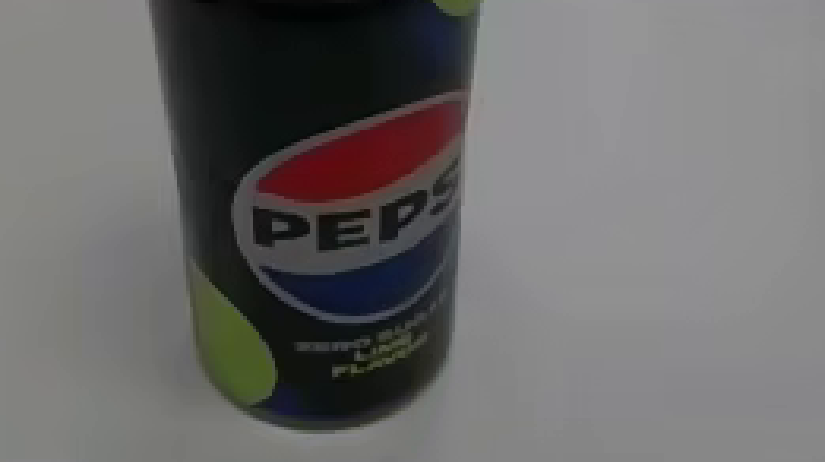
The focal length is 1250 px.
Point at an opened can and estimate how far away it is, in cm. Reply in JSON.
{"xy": [314, 109], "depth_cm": 17.9}
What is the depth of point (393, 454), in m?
0.233
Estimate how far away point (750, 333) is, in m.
0.255
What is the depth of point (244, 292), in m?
0.211
